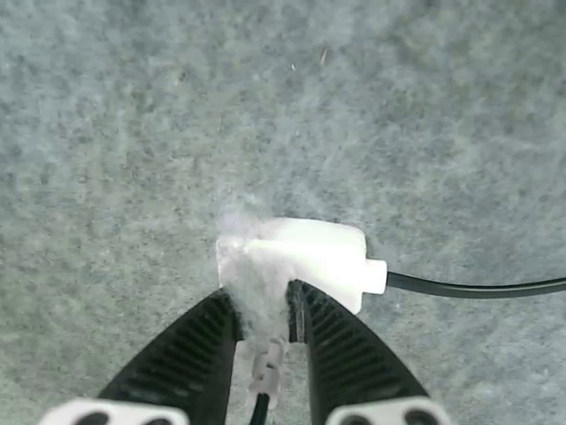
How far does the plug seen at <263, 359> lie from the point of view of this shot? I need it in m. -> 0.117 meters
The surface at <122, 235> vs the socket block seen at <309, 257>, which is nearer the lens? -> The socket block seen at <309, 257>
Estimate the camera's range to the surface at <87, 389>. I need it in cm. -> 19.7 centimeters
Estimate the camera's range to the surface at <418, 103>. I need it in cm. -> 12.2 centimeters
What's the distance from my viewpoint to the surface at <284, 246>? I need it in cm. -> 13.1 centimeters
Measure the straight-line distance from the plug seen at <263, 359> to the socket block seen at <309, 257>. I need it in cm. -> 3.5 centimeters
